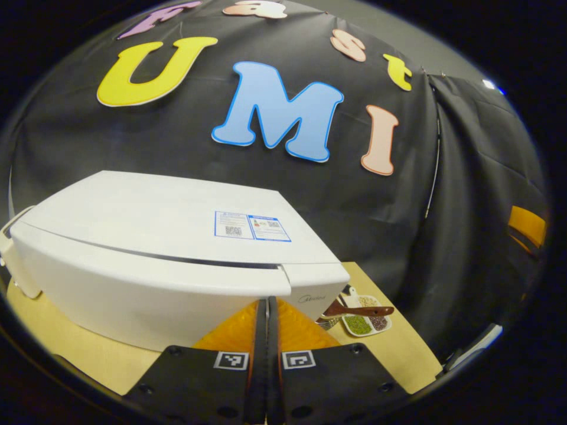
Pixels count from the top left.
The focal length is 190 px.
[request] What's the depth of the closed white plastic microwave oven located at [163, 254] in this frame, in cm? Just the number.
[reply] 13.0
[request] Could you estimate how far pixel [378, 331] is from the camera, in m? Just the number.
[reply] 0.365
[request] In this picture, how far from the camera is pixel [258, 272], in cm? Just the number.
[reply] 15.0
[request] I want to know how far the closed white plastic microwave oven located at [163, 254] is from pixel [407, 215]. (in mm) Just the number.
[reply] 910
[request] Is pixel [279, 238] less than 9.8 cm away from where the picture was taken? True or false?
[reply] False
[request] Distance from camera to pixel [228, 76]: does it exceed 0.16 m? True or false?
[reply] True
